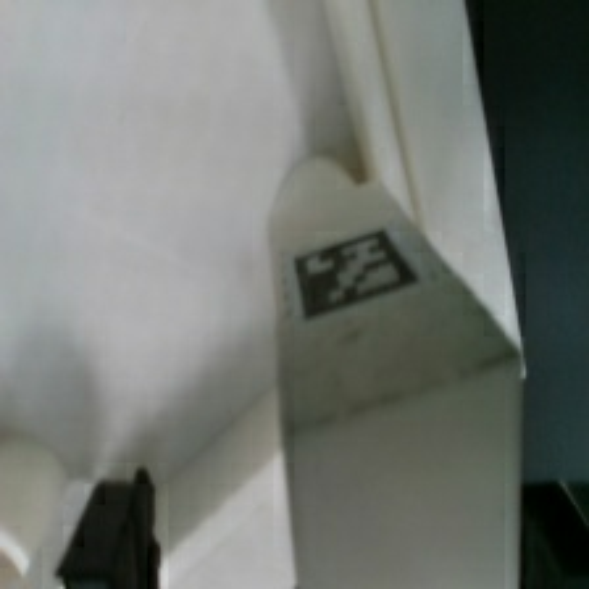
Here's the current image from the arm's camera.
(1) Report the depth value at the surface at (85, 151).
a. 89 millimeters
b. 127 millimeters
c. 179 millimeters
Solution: b.
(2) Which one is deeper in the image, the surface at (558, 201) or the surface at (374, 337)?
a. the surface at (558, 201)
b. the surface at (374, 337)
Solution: a.
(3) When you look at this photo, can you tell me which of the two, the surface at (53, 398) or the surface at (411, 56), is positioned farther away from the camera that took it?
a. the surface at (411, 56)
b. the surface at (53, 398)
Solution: b.
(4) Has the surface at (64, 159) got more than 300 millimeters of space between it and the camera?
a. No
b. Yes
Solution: a.
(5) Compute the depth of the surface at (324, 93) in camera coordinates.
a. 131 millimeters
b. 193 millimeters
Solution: a.
